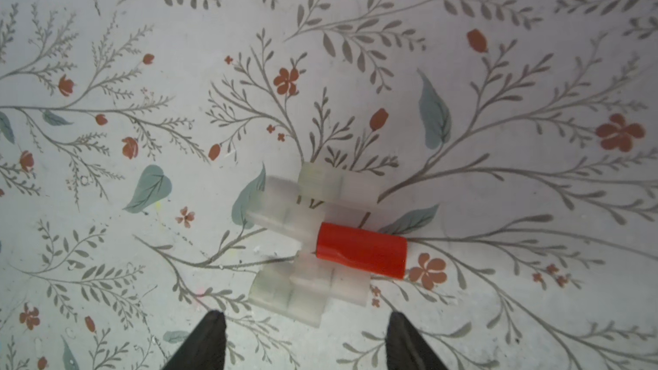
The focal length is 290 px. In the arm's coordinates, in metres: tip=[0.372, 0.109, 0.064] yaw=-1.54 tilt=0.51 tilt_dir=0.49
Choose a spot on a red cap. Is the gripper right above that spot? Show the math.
Red cap: pixel (373, 252)
Where the gripper would land: (322, 282)
Gap right in the image ≈ 0.022 m
Gap up in the image ≈ 0.015 m
Image right, in the arm's axes = (cos(yaw), sin(yaw)) = (cos(-1.54), sin(-1.54)) = (0.031, -1.000)
Image up, in the arm's axes = (-sin(yaw), cos(yaw)) = (1.000, 0.031)
Move = gap right × image right + gap up × image up = 0.022 × (0.031, -1.000) + 0.015 × (1.000, 0.031) = (0.016, -0.022) m
Target = tip + move = (0.372, 0.109) + (0.016, -0.022) = (0.388, 0.087) m
Distance to move = √(0.016² + (-0.022)²) = 0.027 m
Lined up (within 0.02 m)? 0.027 ≥ 0.02, so no
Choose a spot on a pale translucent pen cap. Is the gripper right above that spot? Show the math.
Pale translucent pen cap: pixel (349, 189)
Where the gripper would land: (322, 282)
Gap right in the image ≈ 0.012 m
Gap up in the image ≈ 0.040 m
Image right, in the arm's axes = (cos(yaw), sin(yaw)) = (cos(-1.54), sin(-1.54)) = (0.031, -1.000)
Image up, in the arm's axes = (-sin(yaw), cos(yaw)) = (1.000, 0.031)
Move = gap right × image right + gap up × image up = 0.012 × (0.031, -1.000) + 0.040 × (1.000, 0.031) = (0.040, -0.011) m
Target = tip + move = (0.372, 0.109) + (0.040, -0.011) = (0.412, 0.098) m
Distance to move = √(0.040² + (-0.011)²) = 0.041 m
Lined up (within 0.02 m)? 0.041 ≥ 0.02, so no
